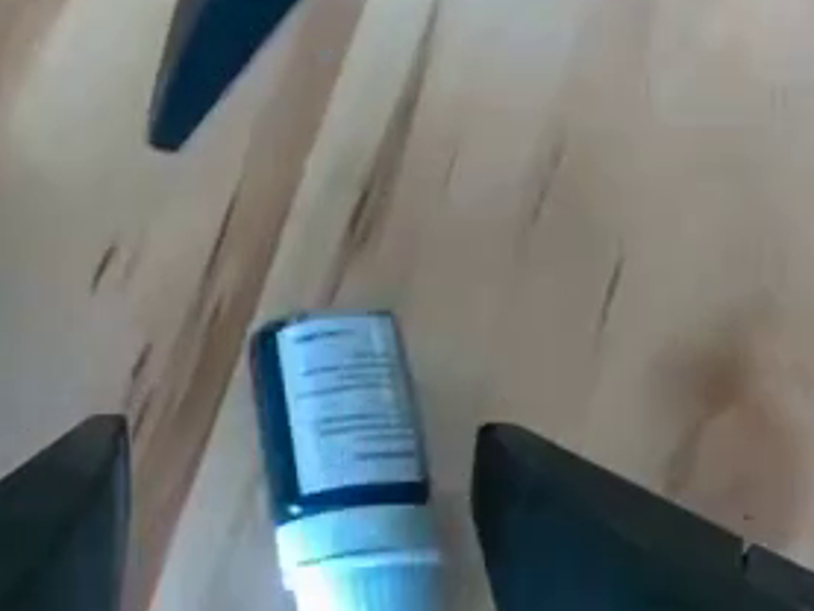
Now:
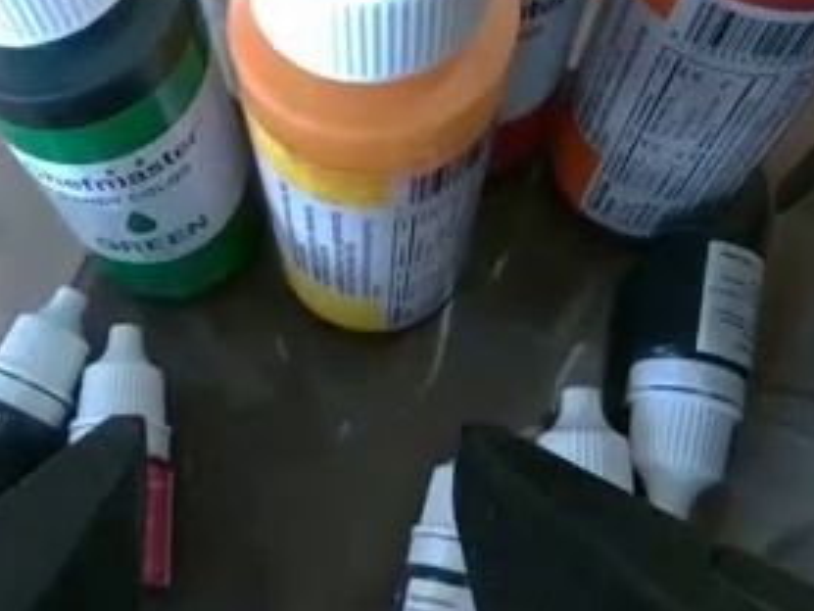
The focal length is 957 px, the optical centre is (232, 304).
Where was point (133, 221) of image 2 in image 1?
out of view
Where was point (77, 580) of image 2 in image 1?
on the gripper
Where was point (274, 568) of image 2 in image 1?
out of view
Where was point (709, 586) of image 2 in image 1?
on the gripper
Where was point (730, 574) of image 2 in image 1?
on the gripper
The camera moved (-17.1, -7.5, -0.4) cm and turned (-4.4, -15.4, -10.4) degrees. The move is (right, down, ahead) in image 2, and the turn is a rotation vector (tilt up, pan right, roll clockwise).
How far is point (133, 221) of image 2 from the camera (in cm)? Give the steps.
Same point in image 1: out of view, so can't triangulate
Estimated depth ≈ 14.8 cm
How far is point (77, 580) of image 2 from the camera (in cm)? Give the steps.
Same point in image 1: it moves with the camera, so can't triangulate
Estimated depth ≈ 7.4 cm
